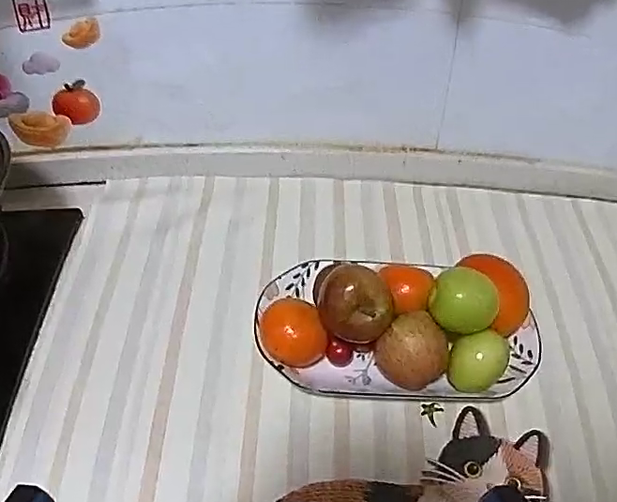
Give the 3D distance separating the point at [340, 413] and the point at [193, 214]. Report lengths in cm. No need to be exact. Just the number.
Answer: 31
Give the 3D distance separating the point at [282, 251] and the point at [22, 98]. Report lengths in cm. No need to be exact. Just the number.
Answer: 38
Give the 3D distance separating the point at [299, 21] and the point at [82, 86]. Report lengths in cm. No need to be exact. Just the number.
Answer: 27
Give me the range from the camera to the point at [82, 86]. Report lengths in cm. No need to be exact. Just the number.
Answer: 64
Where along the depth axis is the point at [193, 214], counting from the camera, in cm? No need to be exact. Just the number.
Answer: 68
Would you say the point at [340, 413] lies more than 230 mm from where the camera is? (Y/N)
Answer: Y
